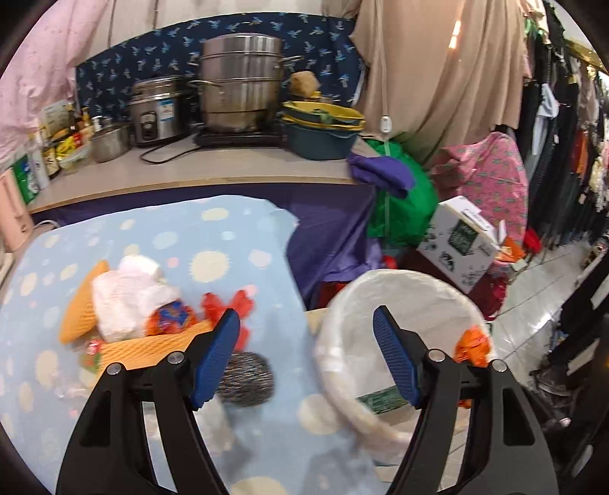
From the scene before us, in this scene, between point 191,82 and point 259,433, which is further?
point 191,82

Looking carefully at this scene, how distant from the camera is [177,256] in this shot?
1.110ft

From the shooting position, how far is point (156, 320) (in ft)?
0.66

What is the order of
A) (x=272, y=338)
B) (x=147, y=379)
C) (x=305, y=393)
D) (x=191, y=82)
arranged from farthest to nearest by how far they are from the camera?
(x=191, y=82), (x=272, y=338), (x=305, y=393), (x=147, y=379)

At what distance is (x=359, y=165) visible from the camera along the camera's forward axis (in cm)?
55.1

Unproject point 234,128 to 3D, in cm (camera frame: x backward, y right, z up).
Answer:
(-63.6, -21.7, 36.5)

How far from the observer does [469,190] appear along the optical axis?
90.5 centimetres

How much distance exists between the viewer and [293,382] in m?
0.23

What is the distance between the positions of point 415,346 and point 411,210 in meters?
0.74

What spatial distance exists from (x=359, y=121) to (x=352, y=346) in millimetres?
571

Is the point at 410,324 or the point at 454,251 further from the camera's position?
the point at 454,251

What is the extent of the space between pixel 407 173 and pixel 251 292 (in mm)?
516

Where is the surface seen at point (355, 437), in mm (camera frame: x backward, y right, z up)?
(-185, 54, -203)

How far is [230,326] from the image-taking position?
0.11 m

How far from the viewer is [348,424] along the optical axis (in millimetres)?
196

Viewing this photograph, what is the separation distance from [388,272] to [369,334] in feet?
0.54

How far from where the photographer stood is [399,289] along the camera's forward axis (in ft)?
1.15
